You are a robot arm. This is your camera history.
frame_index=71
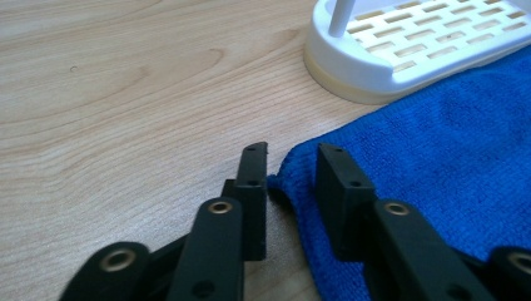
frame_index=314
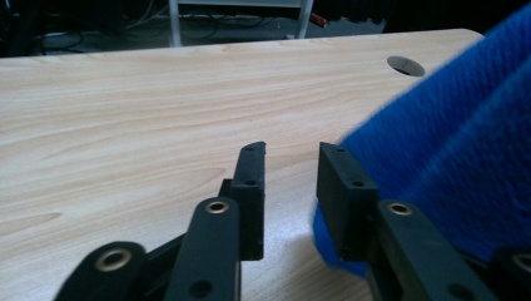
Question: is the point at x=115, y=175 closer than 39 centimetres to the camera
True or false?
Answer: True

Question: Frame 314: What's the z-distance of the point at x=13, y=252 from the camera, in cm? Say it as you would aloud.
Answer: Fourteen centimetres

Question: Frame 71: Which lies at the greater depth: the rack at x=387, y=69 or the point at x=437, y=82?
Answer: The point at x=437, y=82

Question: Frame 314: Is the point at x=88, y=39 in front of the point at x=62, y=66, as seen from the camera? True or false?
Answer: False

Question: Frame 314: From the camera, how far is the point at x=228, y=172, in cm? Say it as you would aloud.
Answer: Nineteen centimetres

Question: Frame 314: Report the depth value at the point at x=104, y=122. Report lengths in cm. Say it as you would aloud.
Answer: Twenty centimetres

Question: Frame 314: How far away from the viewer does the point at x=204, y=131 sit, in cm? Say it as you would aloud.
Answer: Twenty-one centimetres

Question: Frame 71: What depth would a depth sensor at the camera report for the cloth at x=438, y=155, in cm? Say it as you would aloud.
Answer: Twelve centimetres

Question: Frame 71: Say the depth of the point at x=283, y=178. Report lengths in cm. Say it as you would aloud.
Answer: Nine centimetres

